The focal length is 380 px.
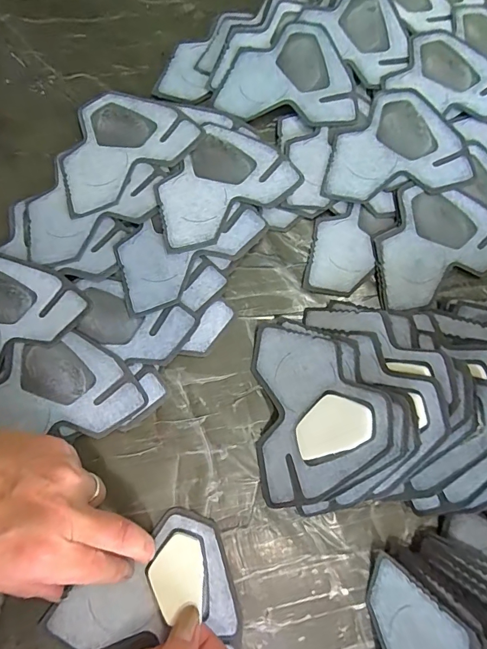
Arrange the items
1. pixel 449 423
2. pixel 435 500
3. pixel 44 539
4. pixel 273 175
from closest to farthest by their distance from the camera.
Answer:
1. pixel 44 539
2. pixel 449 423
3. pixel 435 500
4. pixel 273 175

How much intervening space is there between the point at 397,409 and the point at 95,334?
0.721ft

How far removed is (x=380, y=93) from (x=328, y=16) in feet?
0.31

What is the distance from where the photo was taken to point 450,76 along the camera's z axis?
341mm

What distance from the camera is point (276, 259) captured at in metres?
0.32

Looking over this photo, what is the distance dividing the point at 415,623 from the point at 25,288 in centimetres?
35.5

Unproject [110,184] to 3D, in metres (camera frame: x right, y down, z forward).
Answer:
(-0.110, -0.116, 0.313)

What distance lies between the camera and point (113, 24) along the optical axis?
0.36 metres

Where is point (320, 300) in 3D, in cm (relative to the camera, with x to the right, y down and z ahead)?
(6.4, -2.0, 31.8)

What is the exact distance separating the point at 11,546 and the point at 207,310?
0.19m

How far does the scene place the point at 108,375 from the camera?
0.926ft

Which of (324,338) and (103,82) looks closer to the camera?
(324,338)

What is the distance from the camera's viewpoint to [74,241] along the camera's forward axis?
0.30 metres

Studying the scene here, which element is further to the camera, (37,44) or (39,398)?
(37,44)

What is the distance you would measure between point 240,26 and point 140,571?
1.539 ft

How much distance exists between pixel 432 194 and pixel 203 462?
29.0 cm

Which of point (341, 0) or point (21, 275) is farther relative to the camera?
point (341, 0)

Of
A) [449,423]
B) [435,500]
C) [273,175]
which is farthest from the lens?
[273,175]

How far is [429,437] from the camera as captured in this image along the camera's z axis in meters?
0.24

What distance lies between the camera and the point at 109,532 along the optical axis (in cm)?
22.1

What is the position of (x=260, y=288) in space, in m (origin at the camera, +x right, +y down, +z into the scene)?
(0.014, -0.030, 0.318)

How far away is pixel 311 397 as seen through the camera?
0.28 m

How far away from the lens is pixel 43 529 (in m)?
0.20
